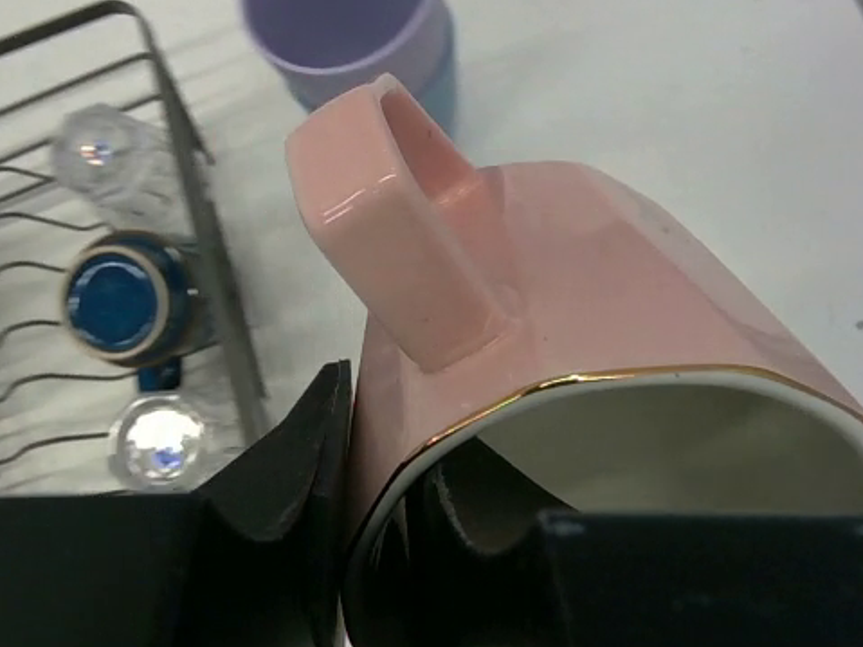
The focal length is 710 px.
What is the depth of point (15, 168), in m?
0.447
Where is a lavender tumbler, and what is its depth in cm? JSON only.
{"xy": [345, 9], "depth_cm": 31.7}
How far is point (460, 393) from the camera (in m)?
0.096
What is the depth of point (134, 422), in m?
0.301
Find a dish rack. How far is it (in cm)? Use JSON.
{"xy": [20, 420], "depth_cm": 41.2}
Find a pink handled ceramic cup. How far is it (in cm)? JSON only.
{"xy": [550, 319], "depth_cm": 10.3}
